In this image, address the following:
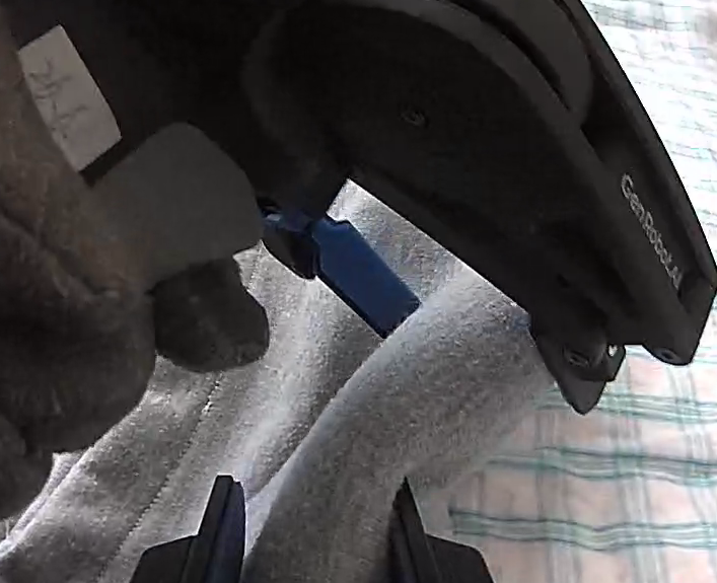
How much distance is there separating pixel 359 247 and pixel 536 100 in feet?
0.357

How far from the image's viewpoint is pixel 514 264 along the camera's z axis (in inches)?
4.25

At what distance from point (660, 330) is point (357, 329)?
0.354 feet

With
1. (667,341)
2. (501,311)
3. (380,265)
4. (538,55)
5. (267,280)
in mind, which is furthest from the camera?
(267,280)

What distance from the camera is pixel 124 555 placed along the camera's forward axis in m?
0.160

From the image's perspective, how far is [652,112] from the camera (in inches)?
15.84

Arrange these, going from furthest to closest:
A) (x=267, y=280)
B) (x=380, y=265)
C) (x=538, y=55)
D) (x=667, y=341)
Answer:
(x=267, y=280) → (x=380, y=265) → (x=667, y=341) → (x=538, y=55)

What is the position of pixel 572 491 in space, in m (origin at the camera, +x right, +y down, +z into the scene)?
(0.077, 0.070, 0.206)

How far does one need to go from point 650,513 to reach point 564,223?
0.159m

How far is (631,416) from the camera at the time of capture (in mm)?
234

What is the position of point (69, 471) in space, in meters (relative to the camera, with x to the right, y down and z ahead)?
(-0.094, 0.058, 0.184)

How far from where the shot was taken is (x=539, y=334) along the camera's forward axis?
13.1 cm

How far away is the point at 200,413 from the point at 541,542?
4.73 inches

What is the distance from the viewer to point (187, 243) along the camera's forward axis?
88 mm

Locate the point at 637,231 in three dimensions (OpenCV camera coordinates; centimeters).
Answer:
(4.3, -1.0, 9.0)

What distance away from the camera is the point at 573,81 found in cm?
7.5

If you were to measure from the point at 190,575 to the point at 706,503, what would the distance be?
19.9 centimetres

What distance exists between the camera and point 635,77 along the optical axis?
1.462ft

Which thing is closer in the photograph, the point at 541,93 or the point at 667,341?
the point at 541,93

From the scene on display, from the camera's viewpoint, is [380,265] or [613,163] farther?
[380,265]

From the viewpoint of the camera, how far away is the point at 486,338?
135 mm

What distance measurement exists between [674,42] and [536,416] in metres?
0.464
